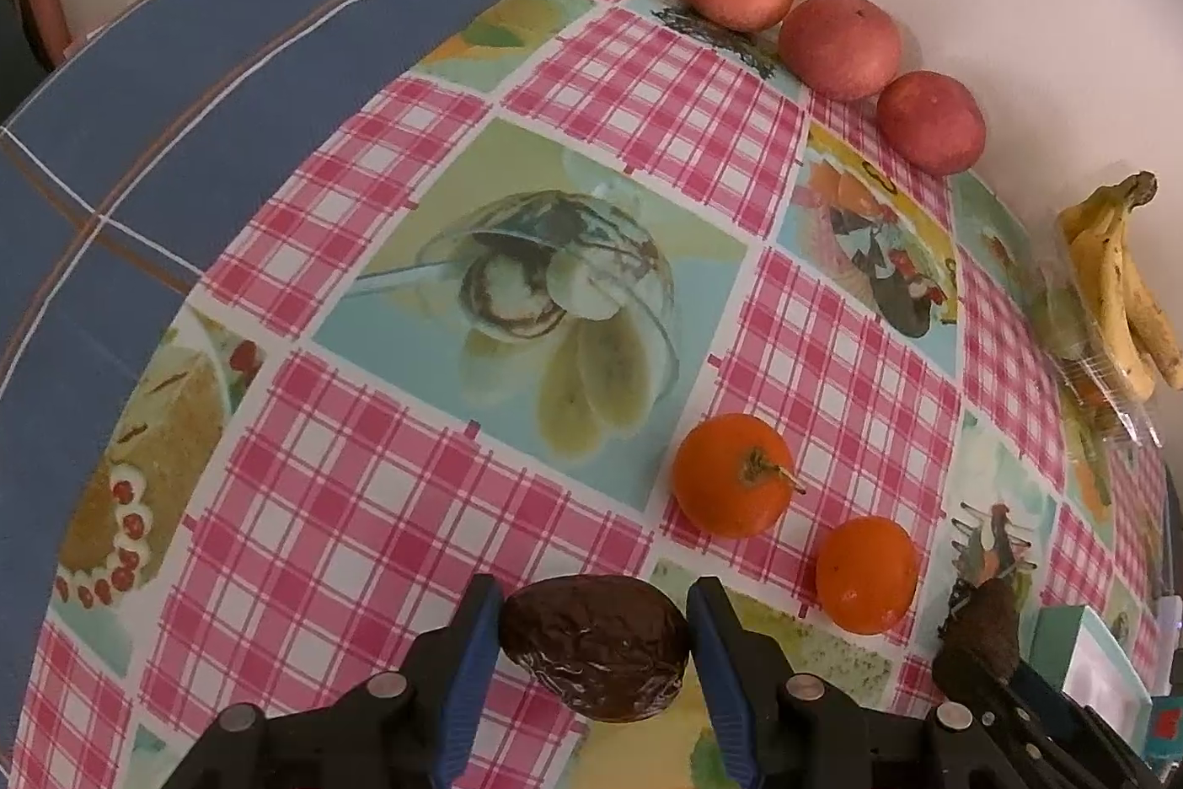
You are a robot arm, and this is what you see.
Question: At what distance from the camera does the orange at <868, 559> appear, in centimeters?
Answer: 13.9 centimeters

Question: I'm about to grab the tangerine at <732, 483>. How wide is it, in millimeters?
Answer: 35 millimeters

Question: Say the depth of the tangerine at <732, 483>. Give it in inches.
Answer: 5.2 inches

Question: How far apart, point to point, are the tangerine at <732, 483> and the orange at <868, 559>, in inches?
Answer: 2.1 inches

